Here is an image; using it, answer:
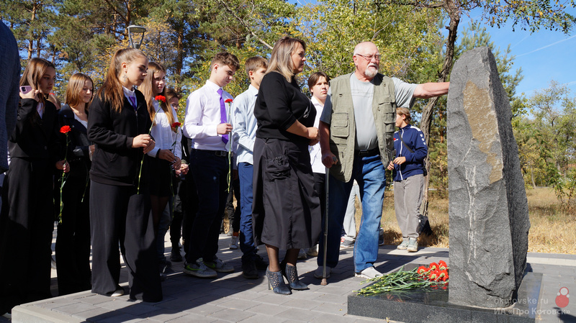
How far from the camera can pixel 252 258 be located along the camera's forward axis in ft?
15.7

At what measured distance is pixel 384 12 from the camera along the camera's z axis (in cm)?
1437

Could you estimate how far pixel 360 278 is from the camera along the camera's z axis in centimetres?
454

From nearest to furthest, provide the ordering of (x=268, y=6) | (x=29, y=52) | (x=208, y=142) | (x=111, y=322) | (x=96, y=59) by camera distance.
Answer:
(x=111, y=322) < (x=208, y=142) < (x=268, y=6) < (x=96, y=59) < (x=29, y=52)

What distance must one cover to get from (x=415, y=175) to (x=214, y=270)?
11.2 feet

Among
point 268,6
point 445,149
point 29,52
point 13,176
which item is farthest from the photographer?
point 29,52

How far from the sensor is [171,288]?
4180mm

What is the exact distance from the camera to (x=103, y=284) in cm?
379

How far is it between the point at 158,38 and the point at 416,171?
22273 mm

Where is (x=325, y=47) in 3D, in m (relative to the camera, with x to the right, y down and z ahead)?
(1.16, -3.56, 13.97)

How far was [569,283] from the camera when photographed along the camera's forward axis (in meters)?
4.39

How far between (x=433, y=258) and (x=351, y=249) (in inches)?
55.0

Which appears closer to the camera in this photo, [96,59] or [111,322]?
[111,322]

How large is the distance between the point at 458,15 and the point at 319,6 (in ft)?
22.2

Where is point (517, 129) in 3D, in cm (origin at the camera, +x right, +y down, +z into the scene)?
(1275, -176, 2483)

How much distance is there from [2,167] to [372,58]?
136 inches

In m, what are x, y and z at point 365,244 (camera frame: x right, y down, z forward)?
(0.79, 0.84, 4.54)

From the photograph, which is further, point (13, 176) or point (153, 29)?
point (153, 29)

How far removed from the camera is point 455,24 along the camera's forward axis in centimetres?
977

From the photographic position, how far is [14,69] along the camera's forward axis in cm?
234

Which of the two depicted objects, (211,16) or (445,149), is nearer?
(445,149)

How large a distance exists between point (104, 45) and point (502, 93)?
2722 centimetres

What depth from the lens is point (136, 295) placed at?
12.1 ft
